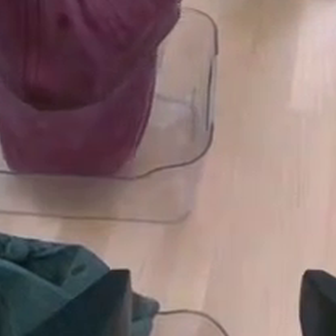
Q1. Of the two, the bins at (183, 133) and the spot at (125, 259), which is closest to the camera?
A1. spot at (125, 259)

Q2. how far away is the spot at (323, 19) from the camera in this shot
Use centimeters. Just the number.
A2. 61.4

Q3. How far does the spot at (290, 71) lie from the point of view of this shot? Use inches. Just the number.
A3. 22.5

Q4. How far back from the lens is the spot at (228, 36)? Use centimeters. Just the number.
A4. 60.4

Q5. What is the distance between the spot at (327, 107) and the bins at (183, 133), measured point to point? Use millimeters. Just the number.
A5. 151

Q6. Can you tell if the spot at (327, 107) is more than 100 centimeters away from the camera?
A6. no

